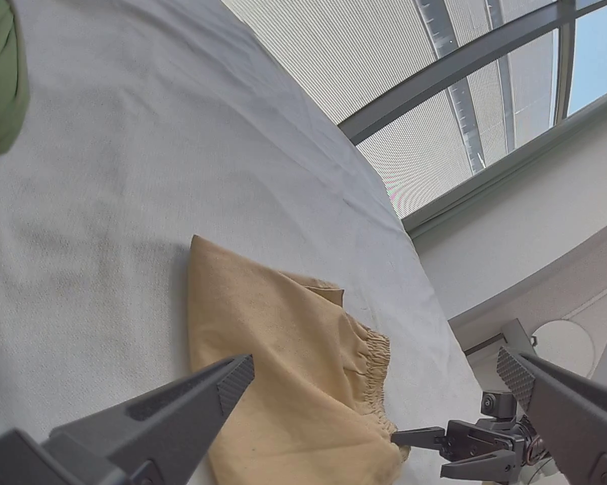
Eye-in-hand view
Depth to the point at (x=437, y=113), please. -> Roughly 50.9in from the viewpoint.
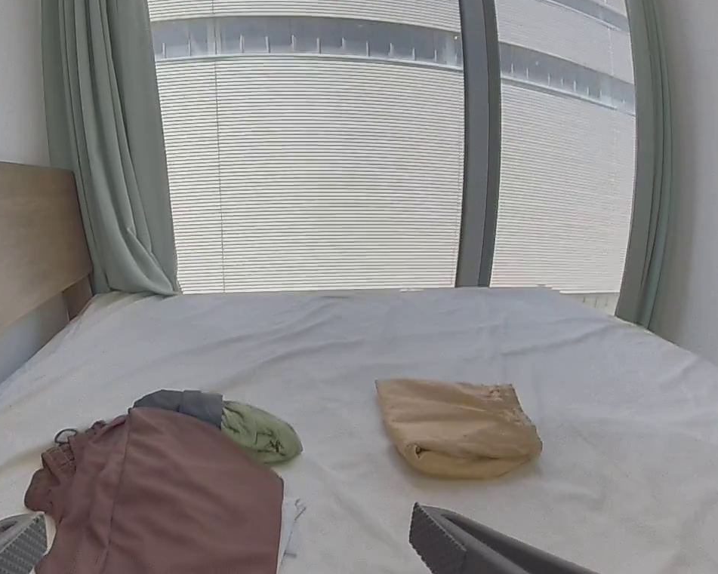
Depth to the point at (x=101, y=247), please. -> Roughly 45.4in from the viewpoint.
